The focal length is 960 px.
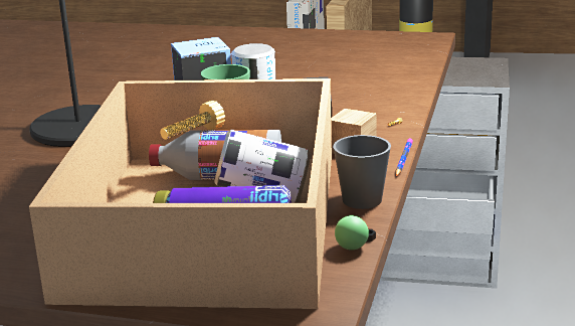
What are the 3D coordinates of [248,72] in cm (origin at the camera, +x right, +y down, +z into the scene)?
(-5.6, -13.1, 139.8)

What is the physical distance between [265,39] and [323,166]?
2.804 feet

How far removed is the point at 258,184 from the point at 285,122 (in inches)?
7.08

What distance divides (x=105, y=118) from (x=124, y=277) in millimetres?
301

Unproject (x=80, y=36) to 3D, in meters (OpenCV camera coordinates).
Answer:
(-0.437, -0.267, 2.016)

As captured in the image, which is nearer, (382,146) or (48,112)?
(382,146)

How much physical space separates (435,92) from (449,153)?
994 millimetres

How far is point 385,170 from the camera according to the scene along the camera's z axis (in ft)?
4.00

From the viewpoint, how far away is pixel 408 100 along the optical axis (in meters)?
1.59

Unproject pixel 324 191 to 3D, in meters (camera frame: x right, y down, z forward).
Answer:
(0.044, 0.034, 1.152)

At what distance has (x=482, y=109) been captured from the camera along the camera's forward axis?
2.53 meters

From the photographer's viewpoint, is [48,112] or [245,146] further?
[48,112]

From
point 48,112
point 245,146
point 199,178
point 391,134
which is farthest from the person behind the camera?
point 48,112

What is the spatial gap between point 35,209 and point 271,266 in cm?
25.4

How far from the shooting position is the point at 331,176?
1.32 meters

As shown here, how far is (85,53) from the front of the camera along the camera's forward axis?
1.90 m

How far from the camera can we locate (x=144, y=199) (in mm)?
1270

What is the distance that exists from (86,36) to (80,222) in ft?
3.57

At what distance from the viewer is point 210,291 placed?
40.10 inches

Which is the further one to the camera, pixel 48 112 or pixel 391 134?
pixel 48 112

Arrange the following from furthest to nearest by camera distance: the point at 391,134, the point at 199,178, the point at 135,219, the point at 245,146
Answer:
the point at 391,134, the point at 199,178, the point at 245,146, the point at 135,219

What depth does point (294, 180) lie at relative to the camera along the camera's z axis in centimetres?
119.5

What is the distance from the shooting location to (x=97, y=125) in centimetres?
121.4
